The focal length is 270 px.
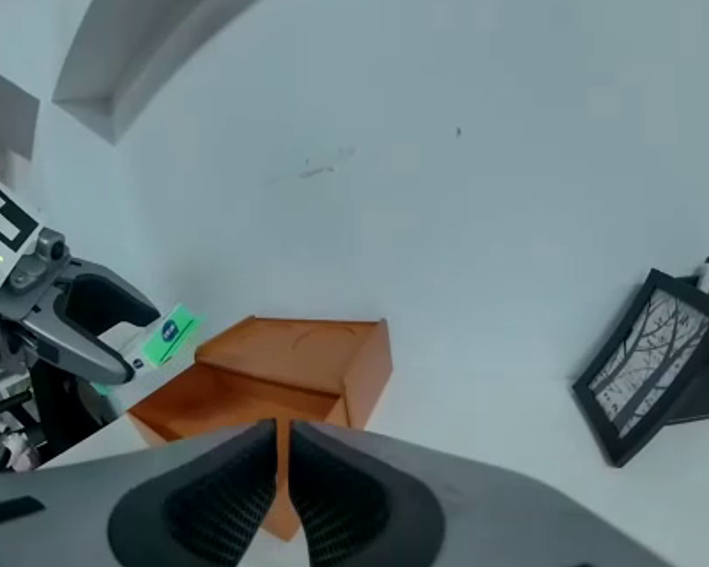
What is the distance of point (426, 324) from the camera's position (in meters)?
0.36

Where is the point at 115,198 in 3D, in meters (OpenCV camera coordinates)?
(-0.640, -0.247, 0.529)

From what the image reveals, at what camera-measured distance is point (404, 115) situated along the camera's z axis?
0.29 m

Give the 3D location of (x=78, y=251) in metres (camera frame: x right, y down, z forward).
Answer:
(-0.677, -0.087, 0.440)

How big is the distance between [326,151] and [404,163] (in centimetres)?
10.4

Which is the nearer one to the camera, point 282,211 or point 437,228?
point 437,228

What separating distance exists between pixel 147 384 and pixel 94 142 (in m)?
0.73

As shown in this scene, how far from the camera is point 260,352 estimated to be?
343 millimetres

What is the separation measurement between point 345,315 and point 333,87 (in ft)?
1.03

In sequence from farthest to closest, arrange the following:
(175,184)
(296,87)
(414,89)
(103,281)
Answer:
1. (175,184)
2. (296,87)
3. (414,89)
4. (103,281)

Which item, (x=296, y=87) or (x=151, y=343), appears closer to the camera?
(x=151, y=343)

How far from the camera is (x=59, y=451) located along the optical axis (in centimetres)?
37.9

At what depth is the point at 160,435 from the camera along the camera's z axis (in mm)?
204

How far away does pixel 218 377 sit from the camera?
1.128 feet

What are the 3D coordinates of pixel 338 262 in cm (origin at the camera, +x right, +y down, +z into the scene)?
(-2.2, -3.0, 38.0)

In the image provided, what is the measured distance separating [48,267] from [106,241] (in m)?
0.54

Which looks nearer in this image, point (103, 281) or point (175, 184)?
point (103, 281)

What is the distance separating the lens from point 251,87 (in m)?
0.34

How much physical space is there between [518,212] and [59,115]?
3.311 ft

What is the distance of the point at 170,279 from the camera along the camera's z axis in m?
0.56

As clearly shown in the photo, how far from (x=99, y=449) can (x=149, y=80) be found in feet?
2.45

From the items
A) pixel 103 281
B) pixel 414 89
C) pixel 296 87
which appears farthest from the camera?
pixel 296 87

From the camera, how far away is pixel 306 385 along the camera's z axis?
0.882ft
